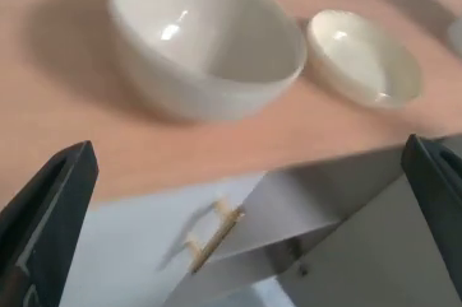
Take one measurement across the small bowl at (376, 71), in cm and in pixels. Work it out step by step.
Physical size: about 12.8 cm
Edges: (308, 26), (415, 97)
Size in pixels = sqrt((415 - 308)^2 + (97 - 26)^2) = 128 px
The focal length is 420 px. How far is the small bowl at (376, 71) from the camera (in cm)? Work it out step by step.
Depth = focal length * physical size / size in pixels = 420 * 12.8 / 128 = 42.0 cm
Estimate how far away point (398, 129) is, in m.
0.378
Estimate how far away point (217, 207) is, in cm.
37.2
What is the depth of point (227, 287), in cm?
91.7
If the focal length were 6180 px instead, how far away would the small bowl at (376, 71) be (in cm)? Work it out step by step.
Depth = focal length * physical size / size in pixels = 6180 * 12.8 / 128 = 618.0 cm
